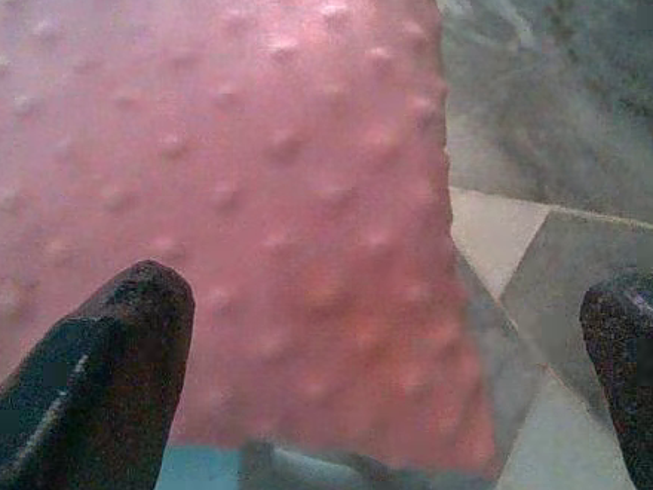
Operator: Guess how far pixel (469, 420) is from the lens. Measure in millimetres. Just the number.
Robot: 172
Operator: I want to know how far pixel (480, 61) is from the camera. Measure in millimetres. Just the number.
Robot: 667
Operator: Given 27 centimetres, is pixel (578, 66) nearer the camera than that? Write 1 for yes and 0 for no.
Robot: 0
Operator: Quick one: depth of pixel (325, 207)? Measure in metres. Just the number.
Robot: 0.155
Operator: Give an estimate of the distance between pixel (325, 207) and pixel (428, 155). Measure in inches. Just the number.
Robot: 1.3
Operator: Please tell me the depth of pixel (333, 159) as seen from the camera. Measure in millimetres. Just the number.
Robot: 157
